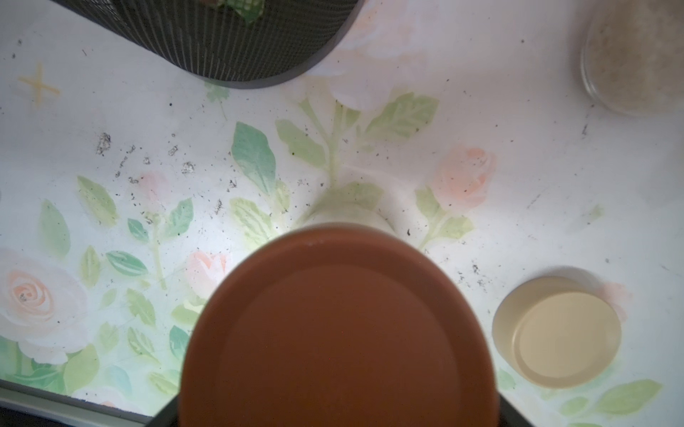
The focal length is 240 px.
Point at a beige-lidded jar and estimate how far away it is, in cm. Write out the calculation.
Location: (556, 331)
Edges: (525, 378), (585, 290)
Size in pixels = sqrt((585 - 525)^2 + (378 - 290)^2) = 107 px
Physical size ≈ 7.9 cm
Distance = focal length * physical size / size in pixels = 240 * 7.9 / 107 = 17.7 cm
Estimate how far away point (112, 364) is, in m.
0.228
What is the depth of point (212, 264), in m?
0.204
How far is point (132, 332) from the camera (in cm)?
22.0
